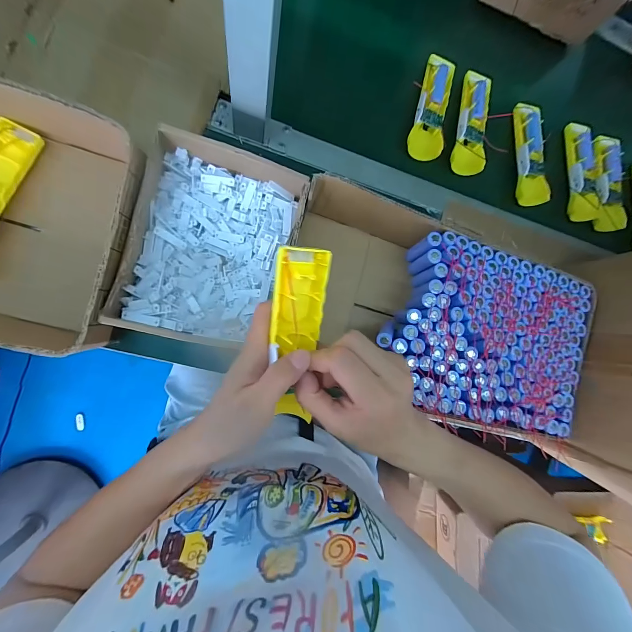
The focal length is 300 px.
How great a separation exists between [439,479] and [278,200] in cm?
33.9

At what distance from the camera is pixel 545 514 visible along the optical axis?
28.8cm

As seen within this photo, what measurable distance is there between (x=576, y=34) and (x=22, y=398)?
1.522 metres

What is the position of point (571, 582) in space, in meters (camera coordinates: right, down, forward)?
(0.189, 0.197, 0.224)

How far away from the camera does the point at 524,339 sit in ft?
1.263

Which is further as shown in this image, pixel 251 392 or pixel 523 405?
pixel 523 405

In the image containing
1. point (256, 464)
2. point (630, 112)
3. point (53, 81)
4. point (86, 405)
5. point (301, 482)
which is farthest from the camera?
point (86, 405)

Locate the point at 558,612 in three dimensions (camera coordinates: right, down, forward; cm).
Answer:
(16.7, 20.4, 20.8)

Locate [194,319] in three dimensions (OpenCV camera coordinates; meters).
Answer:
(-0.143, 0.004, 0.355)

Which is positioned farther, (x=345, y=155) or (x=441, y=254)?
(x=345, y=155)

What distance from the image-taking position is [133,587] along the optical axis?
0.189 metres

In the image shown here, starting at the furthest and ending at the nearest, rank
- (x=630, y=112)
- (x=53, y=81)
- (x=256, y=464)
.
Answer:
(x=630, y=112)
(x=53, y=81)
(x=256, y=464)

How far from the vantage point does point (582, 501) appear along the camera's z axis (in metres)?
0.713

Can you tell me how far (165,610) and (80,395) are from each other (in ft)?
3.493

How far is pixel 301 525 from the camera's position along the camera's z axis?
23.6cm

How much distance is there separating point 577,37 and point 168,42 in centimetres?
63.4

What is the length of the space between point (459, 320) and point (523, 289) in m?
0.099

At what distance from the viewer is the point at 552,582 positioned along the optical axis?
224 millimetres

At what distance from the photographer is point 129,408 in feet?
3.562

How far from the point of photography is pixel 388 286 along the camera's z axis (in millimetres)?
432

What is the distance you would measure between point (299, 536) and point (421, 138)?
1.649ft

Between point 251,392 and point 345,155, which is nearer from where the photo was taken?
point 251,392

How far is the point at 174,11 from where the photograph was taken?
38.9cm
